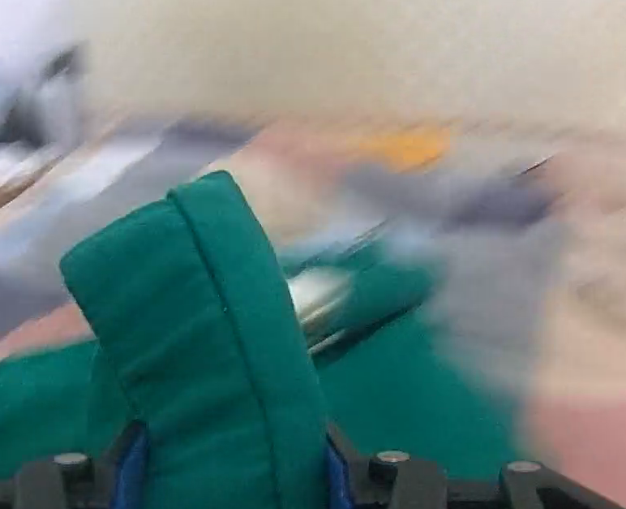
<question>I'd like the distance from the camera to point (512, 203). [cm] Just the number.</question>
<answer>79.0</answer>
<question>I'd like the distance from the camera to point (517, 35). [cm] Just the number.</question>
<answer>102.7</answer>
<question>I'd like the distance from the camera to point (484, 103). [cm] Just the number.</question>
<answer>107.9</answer>
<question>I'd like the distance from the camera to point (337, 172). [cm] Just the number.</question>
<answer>83.1</answer>
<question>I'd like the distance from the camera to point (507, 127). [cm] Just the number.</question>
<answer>108.0</answer>
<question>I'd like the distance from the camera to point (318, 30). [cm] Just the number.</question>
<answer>113.0</answer>
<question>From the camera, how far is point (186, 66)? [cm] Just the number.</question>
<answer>122.8</answer>
